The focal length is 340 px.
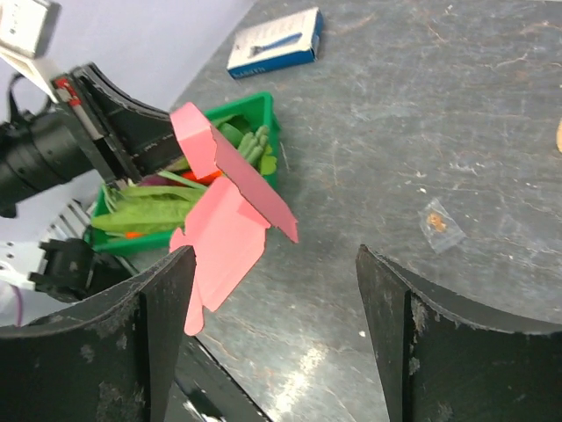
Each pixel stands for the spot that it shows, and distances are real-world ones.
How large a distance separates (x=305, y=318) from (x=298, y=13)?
586 mm

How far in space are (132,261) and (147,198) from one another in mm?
168

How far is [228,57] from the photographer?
784 millimetres

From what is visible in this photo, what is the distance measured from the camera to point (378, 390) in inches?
15.01

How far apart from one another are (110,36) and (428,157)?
66.7 centimetres

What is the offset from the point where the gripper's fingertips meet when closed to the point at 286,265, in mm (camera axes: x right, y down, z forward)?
(13, 59, 347)

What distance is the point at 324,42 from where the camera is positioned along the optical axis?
665mm

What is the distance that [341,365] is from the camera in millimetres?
409

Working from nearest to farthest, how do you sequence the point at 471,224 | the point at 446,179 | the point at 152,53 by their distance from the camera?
the point at 471,224
the point at 446,179
the point at 152,53

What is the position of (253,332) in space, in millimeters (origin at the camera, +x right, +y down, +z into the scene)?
(-36, 167, 474)

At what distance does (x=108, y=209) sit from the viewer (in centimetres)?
64.1

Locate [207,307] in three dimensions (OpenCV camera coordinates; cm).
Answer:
(-5.4, 7.2, 26.0)

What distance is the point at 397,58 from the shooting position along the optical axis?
57.2 cm

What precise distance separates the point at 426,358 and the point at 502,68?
1.790 feet

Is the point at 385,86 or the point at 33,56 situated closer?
the point at 33,56

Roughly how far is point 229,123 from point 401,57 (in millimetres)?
308

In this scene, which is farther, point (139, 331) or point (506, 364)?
point (139, 331)

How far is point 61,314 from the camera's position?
8.1 centimetres

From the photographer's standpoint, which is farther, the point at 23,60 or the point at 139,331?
the point at 23,60

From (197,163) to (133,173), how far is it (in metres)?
0.11

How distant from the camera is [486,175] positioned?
430mm

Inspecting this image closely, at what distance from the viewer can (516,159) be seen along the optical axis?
1.387ft

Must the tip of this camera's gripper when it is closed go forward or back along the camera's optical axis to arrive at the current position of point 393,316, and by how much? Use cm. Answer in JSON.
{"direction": "back", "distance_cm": 4.5}

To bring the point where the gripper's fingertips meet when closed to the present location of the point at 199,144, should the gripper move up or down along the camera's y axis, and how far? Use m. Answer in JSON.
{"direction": "up", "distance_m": 0.061}

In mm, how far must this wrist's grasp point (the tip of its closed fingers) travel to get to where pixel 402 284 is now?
63

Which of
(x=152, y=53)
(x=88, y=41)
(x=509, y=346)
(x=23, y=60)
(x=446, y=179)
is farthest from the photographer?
(x=152, y=53)

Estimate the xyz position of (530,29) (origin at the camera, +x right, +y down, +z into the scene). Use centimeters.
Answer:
(36.2, -26.2, 49.0)
